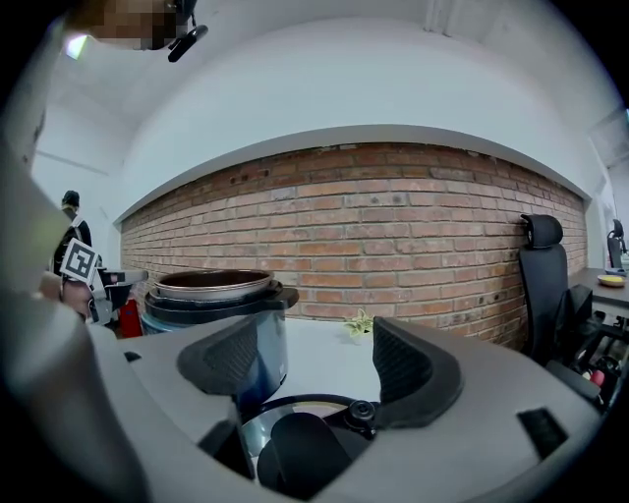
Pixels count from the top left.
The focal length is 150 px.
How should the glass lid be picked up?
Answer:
By its black knob or handle.
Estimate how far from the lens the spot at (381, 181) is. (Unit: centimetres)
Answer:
50.5 cm
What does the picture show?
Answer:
A fisheye view past two dark gripper fingers shows a white table with a cooker, its inner pot and a lid, in a room with a brick wall, an office chair and another gripper device on the left.
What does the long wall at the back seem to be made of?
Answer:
Its lower part seems to be made of reddish-brown bricks.
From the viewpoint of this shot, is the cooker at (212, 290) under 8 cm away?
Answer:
nope
